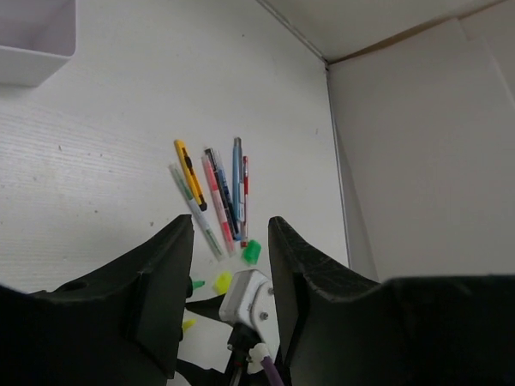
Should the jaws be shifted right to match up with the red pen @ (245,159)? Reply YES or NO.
YES.

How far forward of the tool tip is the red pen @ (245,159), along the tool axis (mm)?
305

